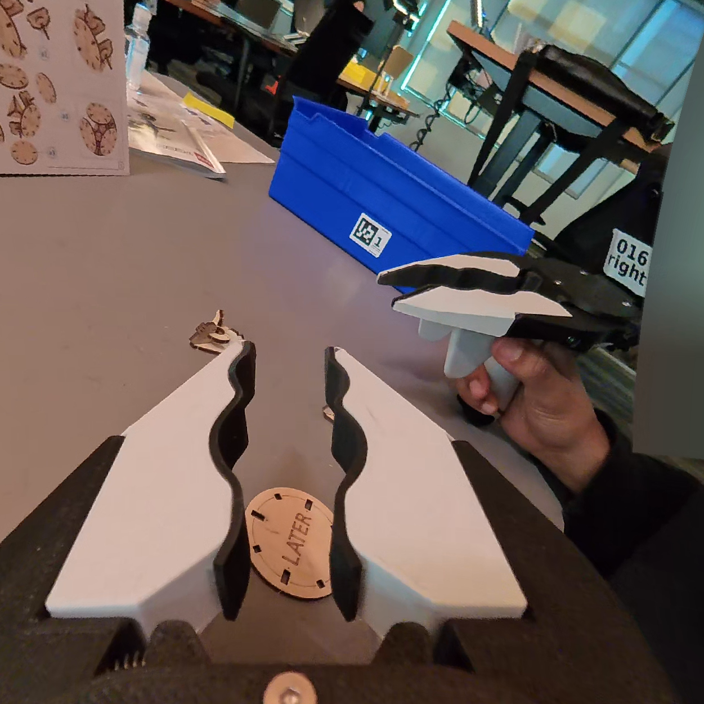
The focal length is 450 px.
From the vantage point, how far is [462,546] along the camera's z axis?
7.2 cm

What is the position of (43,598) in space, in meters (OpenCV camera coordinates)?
(-0.044, 0.035, 0.056)

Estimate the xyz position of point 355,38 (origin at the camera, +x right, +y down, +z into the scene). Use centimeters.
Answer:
(-1.5, -146.2, 231.8)

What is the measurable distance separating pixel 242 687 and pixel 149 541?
2.9cm

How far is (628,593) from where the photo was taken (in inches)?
10.55

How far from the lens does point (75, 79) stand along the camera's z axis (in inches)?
12.83

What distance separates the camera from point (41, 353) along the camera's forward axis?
0.20 m

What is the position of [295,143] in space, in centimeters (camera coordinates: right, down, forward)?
(-6.6, -21.9, 50.6)

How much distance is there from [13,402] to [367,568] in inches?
6.97

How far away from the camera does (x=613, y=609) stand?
0.07 m

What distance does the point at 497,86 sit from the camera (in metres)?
1.73

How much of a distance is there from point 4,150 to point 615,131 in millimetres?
1607

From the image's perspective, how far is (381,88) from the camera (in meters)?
4.16

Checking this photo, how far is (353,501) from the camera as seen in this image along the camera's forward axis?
7.9 centimetres

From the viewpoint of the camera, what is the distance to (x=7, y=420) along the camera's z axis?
16.3 cm
